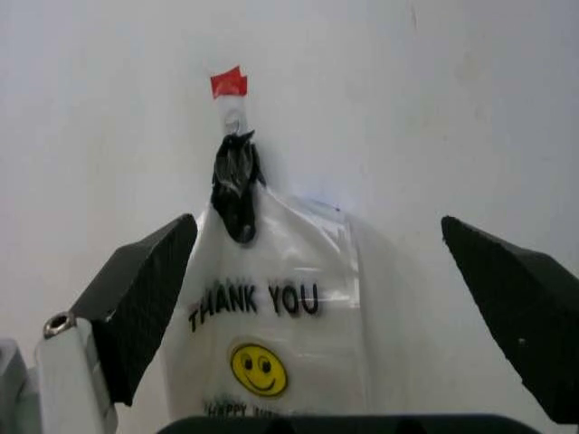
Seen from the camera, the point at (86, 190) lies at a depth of 544 mm.
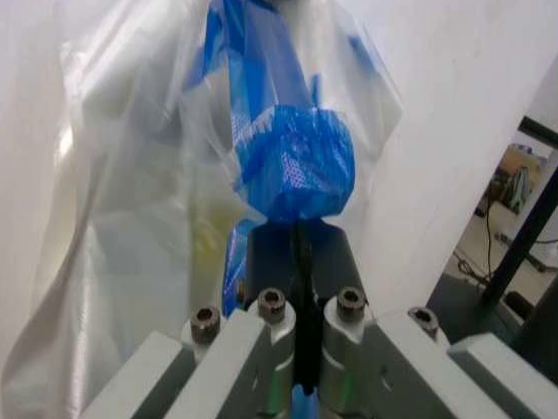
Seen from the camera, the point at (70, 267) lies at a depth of 253 mm.
